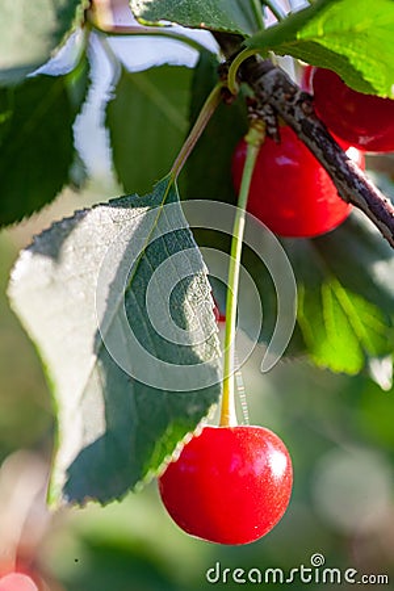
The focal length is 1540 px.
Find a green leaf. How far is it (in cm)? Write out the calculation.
Position in the image: (122, 339)
Edges: (117, 497), (122, 197)
Span in pixels = √((122 − 117)² + (497 − 197)²) = 300 px
Real span ≈ 4.1 cm
Distance from the camera = focal length × real span / span in pixels = 1540 × 4.1 / 300 = 21.0 cm
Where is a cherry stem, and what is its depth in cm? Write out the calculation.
Position in the image: (233, 276)
Edges: (222, 426), (256, 121)
Span in pixels = √((256 − 222)² + (426 − 121)²) = 307 px
Real span ≈ 4.9 cm
Distance from the camera = focal length × real span / span in pixels = 1540 × 4.9 / 307 = 24.6 cm
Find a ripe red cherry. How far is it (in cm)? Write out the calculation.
Position in the image: (229, 483)
Edges: (167, 508), (289, 460)
Span in pixels = √((289 − 167)² + (508 − 460)²) = 131 px
Real span ≈ 2.0 cm
Distance from the camera = focal length × real span / span in pixels = 1540 × 2.0 / 131 = 23.5 cm
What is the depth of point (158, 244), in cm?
22.7
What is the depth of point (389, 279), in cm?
31.3
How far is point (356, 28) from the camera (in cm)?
21.3
